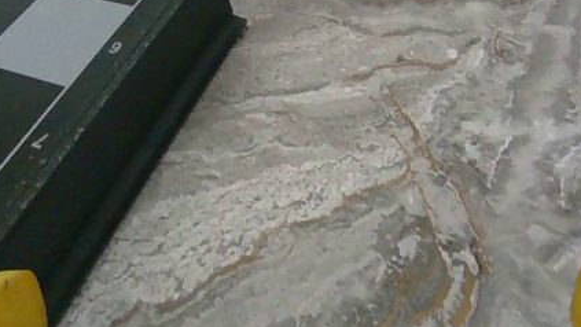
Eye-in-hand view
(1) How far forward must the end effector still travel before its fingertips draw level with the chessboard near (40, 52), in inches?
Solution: ~4.0 in
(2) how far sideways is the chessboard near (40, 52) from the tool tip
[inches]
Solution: Left: 3.6 in
